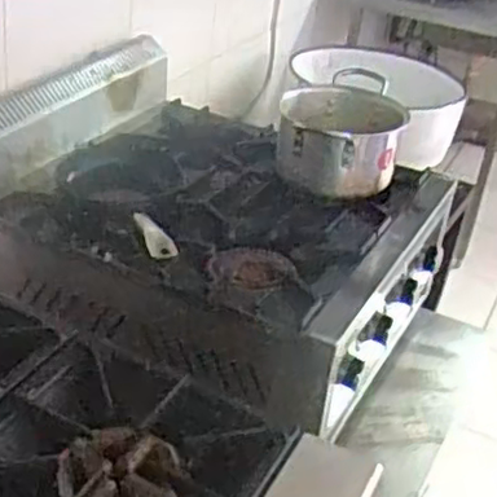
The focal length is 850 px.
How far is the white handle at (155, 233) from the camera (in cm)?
120.2
